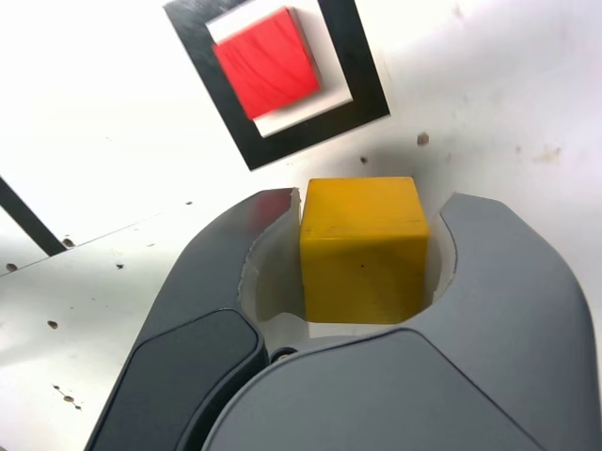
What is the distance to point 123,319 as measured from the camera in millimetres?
331

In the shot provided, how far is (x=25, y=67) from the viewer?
0.222 m

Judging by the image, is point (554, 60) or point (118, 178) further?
point (118, 178)

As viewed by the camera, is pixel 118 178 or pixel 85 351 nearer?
pixel 118 178

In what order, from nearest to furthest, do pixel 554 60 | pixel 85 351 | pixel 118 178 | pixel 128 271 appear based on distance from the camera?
pixel 554 60 → pixel 118 178 → pixel 128 271 → pixel 85 351

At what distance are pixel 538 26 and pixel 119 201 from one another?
28.3cm

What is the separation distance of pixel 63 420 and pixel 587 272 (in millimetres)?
547

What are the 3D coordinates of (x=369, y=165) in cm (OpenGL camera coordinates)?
(4.7, 4.0, -24.1)

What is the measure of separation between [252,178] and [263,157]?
0.017m

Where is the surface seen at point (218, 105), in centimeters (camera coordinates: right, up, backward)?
(-4.9, 7.5, -22.7)

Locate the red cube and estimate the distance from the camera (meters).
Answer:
(268, 72), 0.178 meters

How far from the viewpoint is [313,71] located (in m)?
0.178

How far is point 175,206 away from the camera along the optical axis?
26.6 cm

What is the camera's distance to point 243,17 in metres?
0.201

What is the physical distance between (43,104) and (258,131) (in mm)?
139

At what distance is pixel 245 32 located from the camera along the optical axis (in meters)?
0.171

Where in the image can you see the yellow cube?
[365,248]

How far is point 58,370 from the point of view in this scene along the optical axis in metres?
0.376

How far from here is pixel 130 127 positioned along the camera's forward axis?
0.779ft
